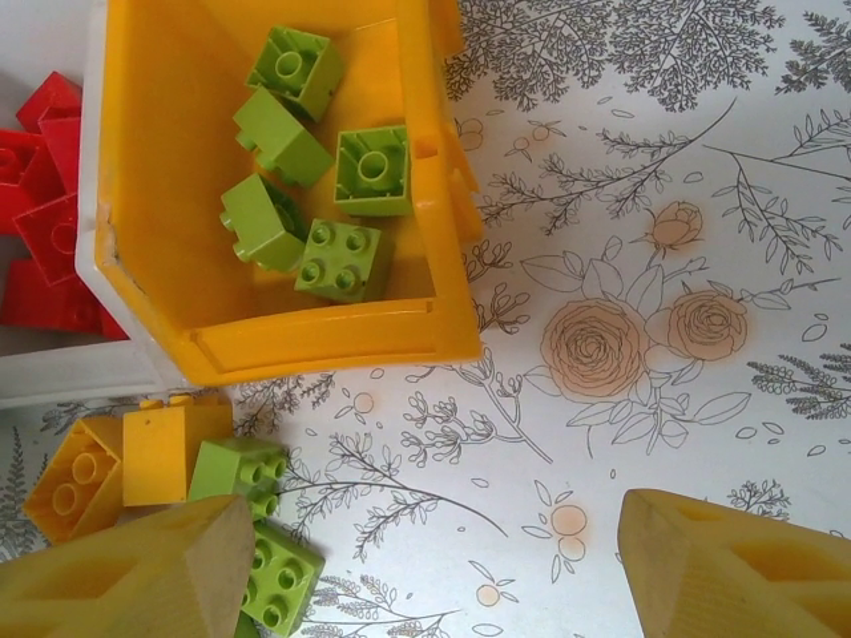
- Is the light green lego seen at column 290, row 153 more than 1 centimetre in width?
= Yep.
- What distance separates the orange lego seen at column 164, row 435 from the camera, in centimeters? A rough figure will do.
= 21
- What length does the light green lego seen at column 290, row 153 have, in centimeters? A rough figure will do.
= 4
